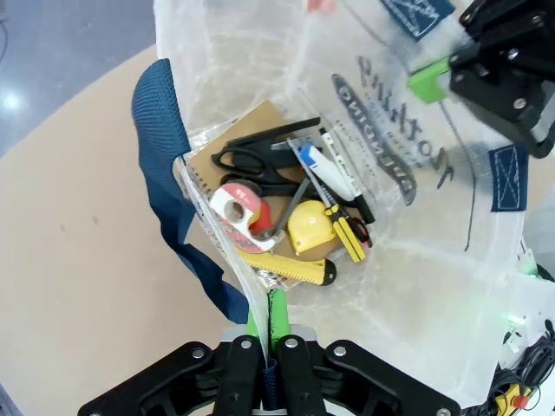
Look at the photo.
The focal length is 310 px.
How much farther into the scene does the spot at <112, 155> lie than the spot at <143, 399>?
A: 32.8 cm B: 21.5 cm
A
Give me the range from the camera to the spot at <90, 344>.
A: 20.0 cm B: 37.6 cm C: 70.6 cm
B
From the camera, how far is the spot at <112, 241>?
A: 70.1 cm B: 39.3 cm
B
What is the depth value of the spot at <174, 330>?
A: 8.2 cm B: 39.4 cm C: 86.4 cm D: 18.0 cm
B
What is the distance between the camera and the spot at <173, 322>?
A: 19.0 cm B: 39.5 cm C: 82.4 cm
B
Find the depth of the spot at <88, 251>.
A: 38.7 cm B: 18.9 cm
A
